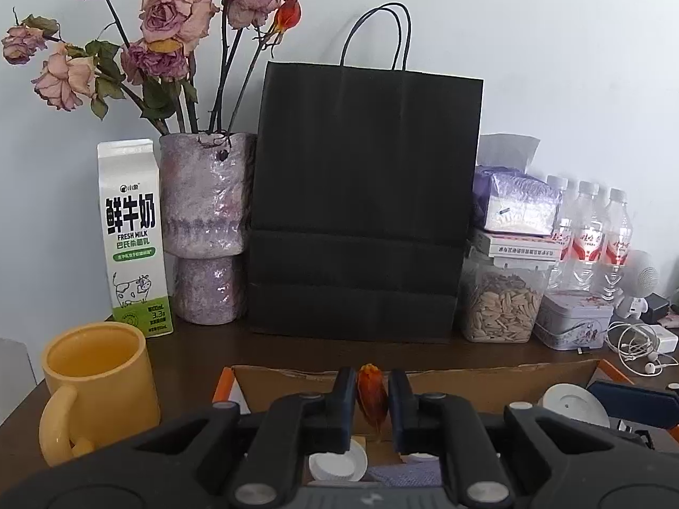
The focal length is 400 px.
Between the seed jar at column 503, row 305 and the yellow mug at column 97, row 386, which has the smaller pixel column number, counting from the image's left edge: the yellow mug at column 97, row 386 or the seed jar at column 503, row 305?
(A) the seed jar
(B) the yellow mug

B

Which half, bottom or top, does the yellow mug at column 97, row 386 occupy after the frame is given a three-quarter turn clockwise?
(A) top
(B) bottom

B

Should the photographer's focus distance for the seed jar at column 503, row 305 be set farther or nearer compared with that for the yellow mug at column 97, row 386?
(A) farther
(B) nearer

A

